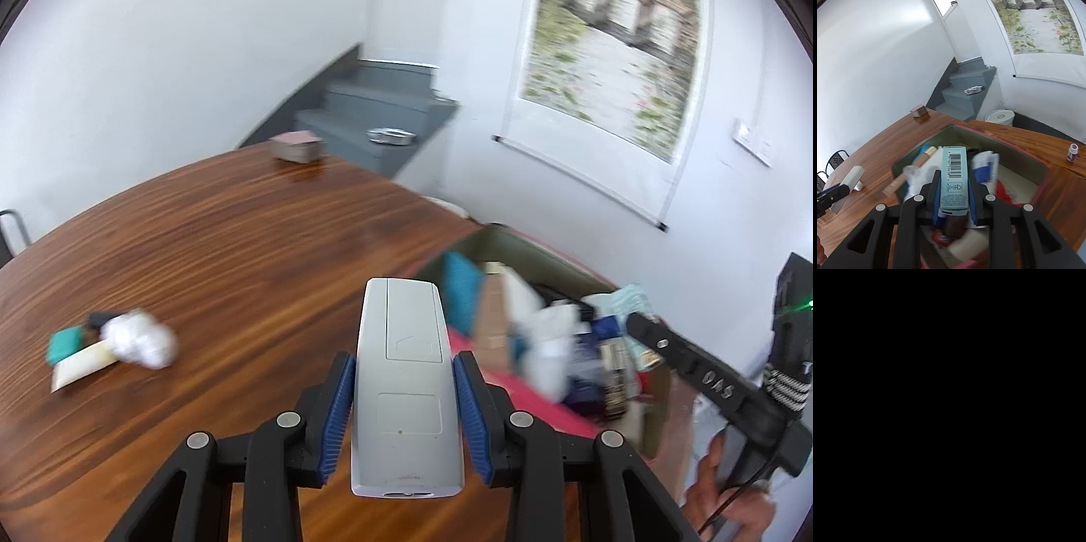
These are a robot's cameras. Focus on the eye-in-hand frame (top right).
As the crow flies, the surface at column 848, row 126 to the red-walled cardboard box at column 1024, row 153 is 90 inches.
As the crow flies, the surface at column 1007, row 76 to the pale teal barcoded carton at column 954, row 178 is 53 inches.
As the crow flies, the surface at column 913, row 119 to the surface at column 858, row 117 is 62 inches.
